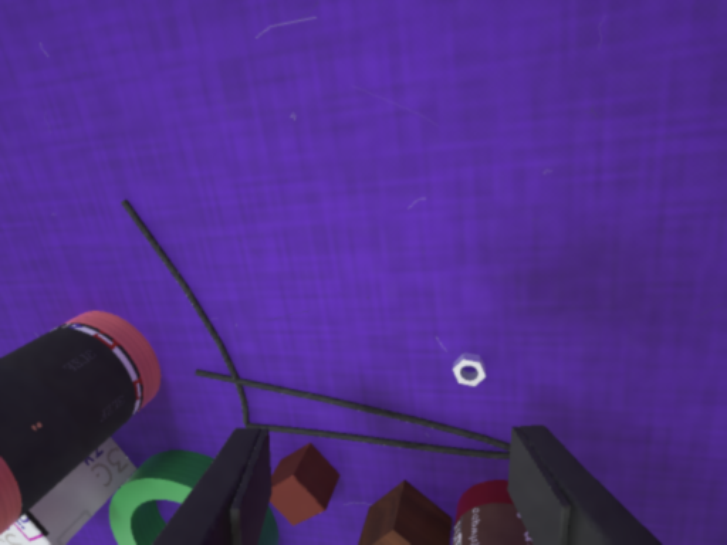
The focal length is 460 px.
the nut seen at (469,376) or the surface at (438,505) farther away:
surface at (438,505)
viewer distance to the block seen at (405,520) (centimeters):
23.4
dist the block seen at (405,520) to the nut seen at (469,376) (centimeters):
8.3
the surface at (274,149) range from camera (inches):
8.1
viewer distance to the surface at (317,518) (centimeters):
28.4
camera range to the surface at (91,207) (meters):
0.243
